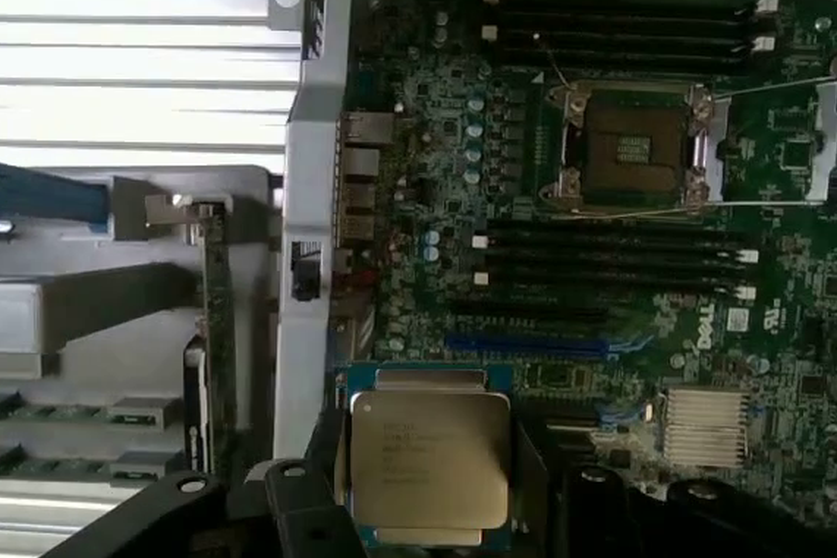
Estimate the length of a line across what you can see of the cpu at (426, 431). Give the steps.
Actual size ≈ 4.2 cm
Opposite edges: (423, 545), (428, 365)
Apparent size = √((428 − 423)² + (545 − 365)²) = 180 px
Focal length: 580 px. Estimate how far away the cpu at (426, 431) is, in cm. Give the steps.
Depth = focal length × actual size ÷ apparent size = 580 × 4.2 ÷ 180 = 13.5 cm
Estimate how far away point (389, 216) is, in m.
0.34
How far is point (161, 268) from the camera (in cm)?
35.8
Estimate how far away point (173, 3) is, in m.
0.36
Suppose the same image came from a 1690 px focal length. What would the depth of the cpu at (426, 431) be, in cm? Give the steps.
Depth = focal length × actual size ÷ apparent size = 1690 × 4.2 ÷ 180 = 39.4 cm
